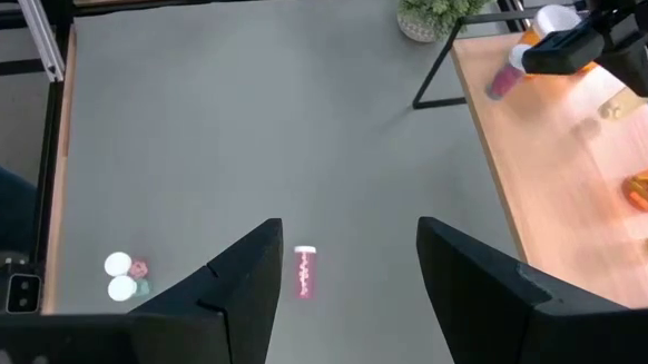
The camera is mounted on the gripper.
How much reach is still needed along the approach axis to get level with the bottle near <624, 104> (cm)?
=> 27.3
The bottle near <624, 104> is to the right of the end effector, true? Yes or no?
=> yes
